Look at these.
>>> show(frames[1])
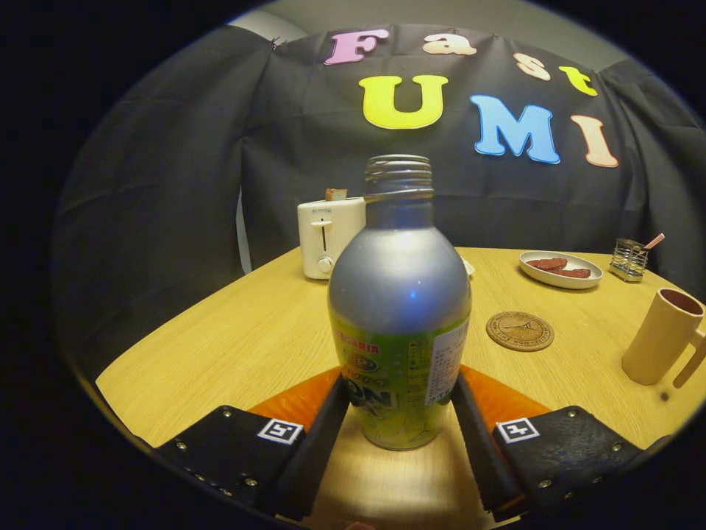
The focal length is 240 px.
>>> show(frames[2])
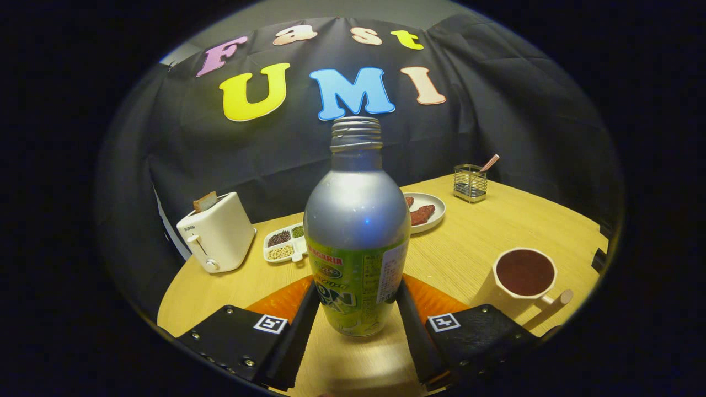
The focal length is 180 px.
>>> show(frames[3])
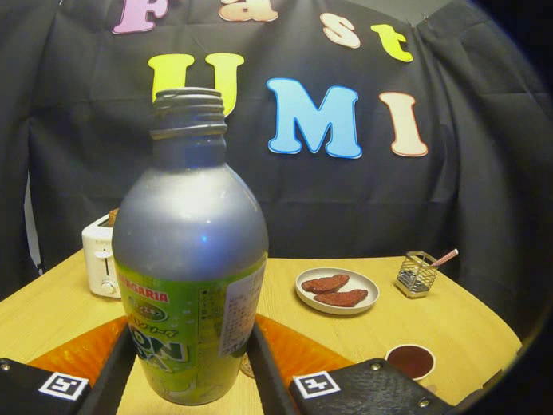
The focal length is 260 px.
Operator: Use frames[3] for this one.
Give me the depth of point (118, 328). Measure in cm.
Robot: 10.1 cm
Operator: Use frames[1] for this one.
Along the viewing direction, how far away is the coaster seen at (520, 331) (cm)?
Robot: 22.0 cm
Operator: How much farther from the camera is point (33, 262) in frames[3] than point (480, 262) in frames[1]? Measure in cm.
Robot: 9.2 cm
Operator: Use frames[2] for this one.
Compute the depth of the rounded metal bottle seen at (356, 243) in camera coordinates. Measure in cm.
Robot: 8.0 cm
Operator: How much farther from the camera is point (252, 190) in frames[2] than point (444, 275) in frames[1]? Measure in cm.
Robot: 50.2 cm
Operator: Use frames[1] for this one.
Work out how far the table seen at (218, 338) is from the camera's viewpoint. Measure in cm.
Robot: 27.0 cm
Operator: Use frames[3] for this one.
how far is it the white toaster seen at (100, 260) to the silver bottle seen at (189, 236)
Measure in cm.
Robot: 41.0 cm
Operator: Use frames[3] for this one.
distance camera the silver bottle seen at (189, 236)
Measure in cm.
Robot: 7.6 cm
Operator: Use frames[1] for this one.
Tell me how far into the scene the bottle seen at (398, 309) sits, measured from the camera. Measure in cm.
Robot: 7.8 cm
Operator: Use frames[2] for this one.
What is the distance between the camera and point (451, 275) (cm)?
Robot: 23.5 cm
